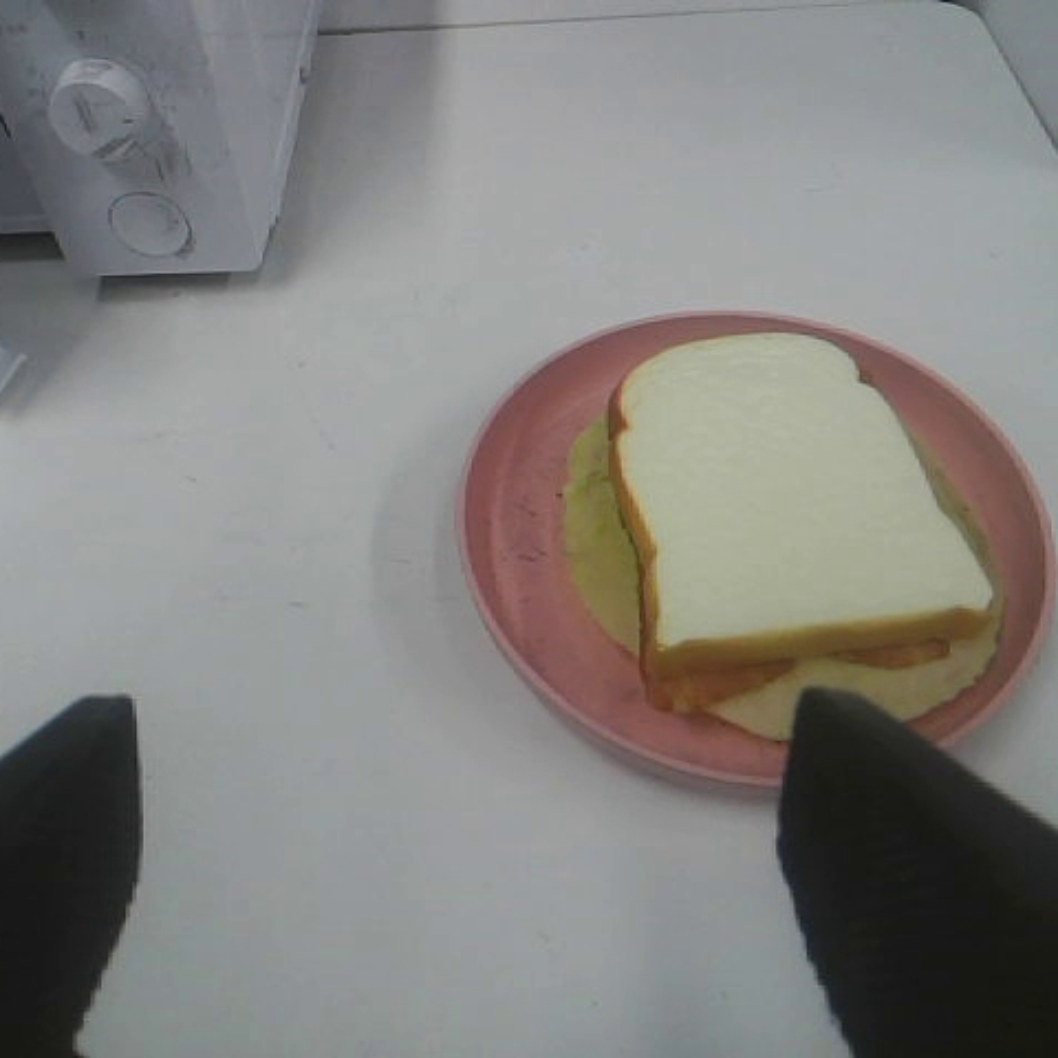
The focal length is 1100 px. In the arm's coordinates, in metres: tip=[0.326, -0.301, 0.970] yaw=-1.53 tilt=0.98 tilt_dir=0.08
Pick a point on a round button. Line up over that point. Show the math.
Round button: pixel (148, 221)
Where the gripper would land: below the picture
Gap right in the picture: about -0.145 m
Gap up in the picture: about 0.344 m
Picture right, in the arm's axes = (cos(yaw), sin(yaw)) = (cos(-1.53), sin(-1.53)) = (0.041, -0.999)
Picture up, in the arm's axes = (-sin(yaw), cos(yaw)) = (0.999, 0.041)
Move = gap right * picture right + gap up * picture up = -0.145 * (0.041, -0.999) + 0.344 * (0.999, 0.041) = (0.338, 0.159) m
Target = tip + move = (0.326, -0.301) + (0.338, 0.159) = (0.664, -0.142) m
Length of the move = sqrt(0.338^2 + 0.159^2) = 0.374 m
Lined up already (within 0.02 m)? 0.374 >= 0.02, so no
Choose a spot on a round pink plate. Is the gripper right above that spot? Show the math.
Round pink plate: pixel (545, 633)
Where the gripper would land: below the picture
Gap right in the picture: about 0.025 m
Gap up in the picture: about 0.136 m
Picture right, in the arm's axes = (cos(yaw), sin(yaw)) = (cos(-1.53), sin(-1.53)) = (0.041, -0.999)
Picture up, in the arm's axes = (-sin(yaw), cos(yaw)) = (0.999, 0.041)
Move = gap right * picture right + gap up * picture up = 0.025 * (0.041, -0.999) + 0.136 * (0.999, 0.041) = (0.137, -0.019) m
Target = tip + move = (0.326, -0.301) + (0.137, -0.019) = (0.463, -0.320) m
Length of the move = sqrt(0.137^2 + (-0.019)^2) = 0.138 m
Lined up (within 0.02 m)? 0.138 >= 0.02, so no
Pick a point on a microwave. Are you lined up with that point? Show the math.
Microwave: pixel (124, 126)
Where the gripper would land: below the picture
Gap right in the picture: about -0.137 m
Gap up in the picture: about 0.331 m
Picture right, in the arm's axes = (cos(yaw), sin(yaw)) = (cos(-1.53), sin(-1.53)) = (0.041, -0.999)
Picture up, in the arm's axes = (-sin(yaw), cos(yaw)) = (0.999, 0.041)
Move = gap right * picture right + gap up * picture up = -0.137 * (0.041, -0.999) + 0.331 * (0.999, 0.041) = (0.325, 0.150) m
Target = tip + move = (0.326, -0.301) + (0.325, 0.150) = (0.651, -0.151) m
Length of the move = sqrt(0.325^2 + 0.150^2) = 0.358 m
Lined up (within 0.02 m)? 0.358 >= 0.02, so no
